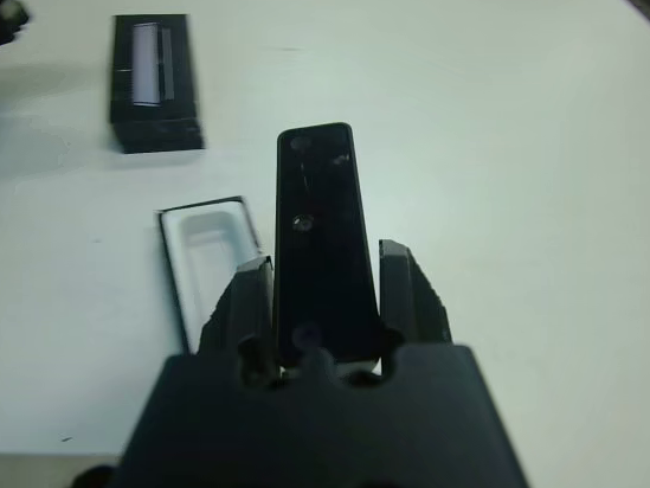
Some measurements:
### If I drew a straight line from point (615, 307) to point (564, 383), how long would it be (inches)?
2.8

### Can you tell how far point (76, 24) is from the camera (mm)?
288

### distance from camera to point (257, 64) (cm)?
29.3

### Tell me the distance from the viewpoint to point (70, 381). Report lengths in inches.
6.5

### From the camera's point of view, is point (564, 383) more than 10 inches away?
No

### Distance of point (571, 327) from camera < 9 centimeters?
No

